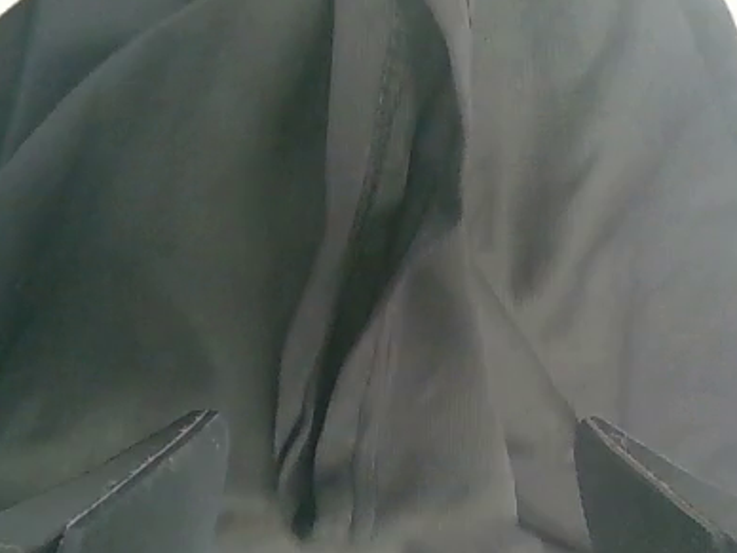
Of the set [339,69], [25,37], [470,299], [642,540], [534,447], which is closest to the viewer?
[642,540]

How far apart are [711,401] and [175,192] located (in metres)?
0.19

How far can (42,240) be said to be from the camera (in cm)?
14.6

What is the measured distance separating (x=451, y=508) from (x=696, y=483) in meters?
0.12

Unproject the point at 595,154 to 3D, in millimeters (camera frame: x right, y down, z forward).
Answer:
(58, -31, 189)

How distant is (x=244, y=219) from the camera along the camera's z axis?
161 mm

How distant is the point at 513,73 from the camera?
17.3 centimetres

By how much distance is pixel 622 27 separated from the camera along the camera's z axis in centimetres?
17.8

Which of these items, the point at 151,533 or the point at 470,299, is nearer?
the point at 151,533

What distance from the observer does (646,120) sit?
19.1 centimetres

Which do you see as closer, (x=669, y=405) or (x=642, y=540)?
(x=642, y=540)

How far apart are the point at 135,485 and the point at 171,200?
2.70 inches

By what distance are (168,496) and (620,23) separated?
14.5 cm

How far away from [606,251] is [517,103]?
0.05 meters

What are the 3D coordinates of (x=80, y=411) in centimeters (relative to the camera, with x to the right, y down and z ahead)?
(-6.1, 2.9, 15.9)

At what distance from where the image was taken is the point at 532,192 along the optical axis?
7.37 inches

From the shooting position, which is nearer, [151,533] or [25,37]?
[151,533]

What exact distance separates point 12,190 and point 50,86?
20 millimetres

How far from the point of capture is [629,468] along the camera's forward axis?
0.11 m

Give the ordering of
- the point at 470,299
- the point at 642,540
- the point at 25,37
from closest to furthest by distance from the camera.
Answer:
the point at 642,540
the point at 25,37
the point at 470,299

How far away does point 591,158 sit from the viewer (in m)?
0.19

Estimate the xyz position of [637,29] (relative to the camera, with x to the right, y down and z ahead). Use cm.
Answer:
(6.4, -5.9, 18.0)

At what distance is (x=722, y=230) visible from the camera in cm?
21.6
